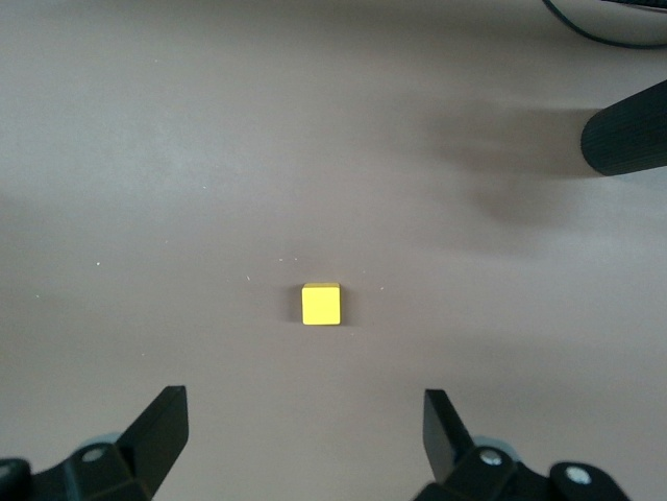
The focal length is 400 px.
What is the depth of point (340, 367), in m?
0.591
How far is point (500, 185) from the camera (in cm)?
57.8
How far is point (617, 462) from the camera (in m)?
0.592
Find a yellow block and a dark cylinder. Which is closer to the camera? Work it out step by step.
Yellow block: at (320, 297), depth ≈ 53.9 cm
Dark cylinder: at (623, 138), depth ≈ 47.3 cm
Comparison: 47.3 < 53.9
Closer: dark cylinder
